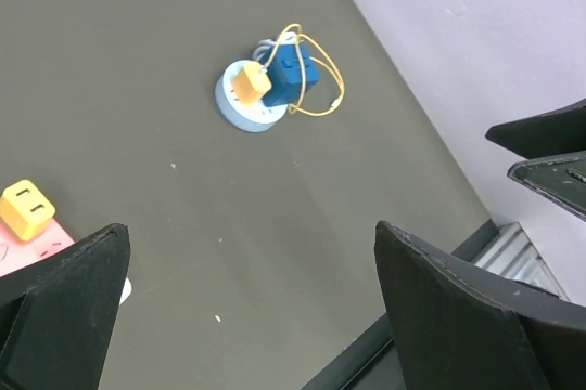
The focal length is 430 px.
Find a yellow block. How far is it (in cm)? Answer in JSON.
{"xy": [23, 207], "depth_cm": 35.1}
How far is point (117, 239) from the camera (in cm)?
13.7
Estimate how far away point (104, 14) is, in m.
0.556
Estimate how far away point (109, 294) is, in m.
0.129
